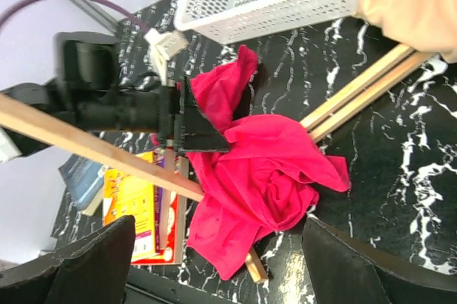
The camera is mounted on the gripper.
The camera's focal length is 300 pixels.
Carrying the red cloth at x=258, y=192 to the beige cloth t-shirt at x=422, y=24 means a horizontal move to the right in the frame.
The vertical direction in the picture that takes the beige cloth t-shirt at x=422, y=24 to the red cloth at x=258, y=192 is down.
